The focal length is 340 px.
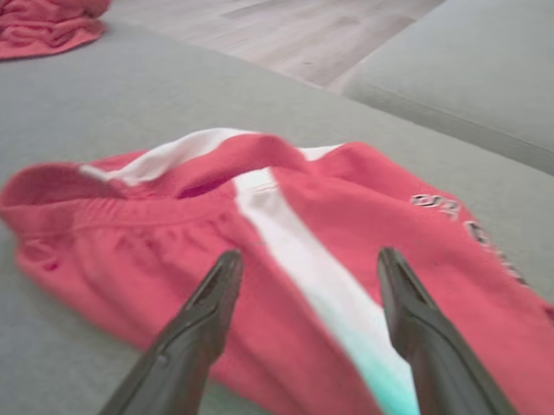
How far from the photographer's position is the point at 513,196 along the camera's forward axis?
25.3cm

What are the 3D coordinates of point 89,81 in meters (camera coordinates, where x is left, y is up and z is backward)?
(0.169, 0.114, -0.326)

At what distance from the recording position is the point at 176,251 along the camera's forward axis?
0.160 meters

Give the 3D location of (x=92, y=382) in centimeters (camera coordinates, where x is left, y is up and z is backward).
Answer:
(7.9, -7.5, -14.4)

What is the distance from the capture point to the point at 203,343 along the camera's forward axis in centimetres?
7.8

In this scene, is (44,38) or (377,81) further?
(377,81)

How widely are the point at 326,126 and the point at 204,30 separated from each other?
1453 mm

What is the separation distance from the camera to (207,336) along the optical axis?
80 mm

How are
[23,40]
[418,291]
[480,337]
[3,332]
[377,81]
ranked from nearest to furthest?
[418,291] < [480,337] < [3,332] < [23,40] < [377,81]

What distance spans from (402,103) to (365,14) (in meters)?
1.820

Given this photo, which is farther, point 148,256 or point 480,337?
point 148,256

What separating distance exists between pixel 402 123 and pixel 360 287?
0.799ft

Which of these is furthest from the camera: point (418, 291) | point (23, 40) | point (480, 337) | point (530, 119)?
point (530, 119)

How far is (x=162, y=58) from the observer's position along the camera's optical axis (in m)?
0.390

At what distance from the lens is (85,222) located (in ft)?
0.571

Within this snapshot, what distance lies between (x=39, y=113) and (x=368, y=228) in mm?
273

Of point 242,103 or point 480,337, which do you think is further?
point 242,103

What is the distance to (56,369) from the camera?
0.148 metres

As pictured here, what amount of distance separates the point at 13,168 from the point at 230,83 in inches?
7.84

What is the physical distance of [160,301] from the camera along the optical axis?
5.85 inches

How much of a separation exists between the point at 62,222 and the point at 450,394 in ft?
0.613

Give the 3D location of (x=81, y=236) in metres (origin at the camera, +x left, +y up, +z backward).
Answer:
(0.095, -0.014, -0.171)

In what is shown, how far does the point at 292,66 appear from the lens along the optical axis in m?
1.347
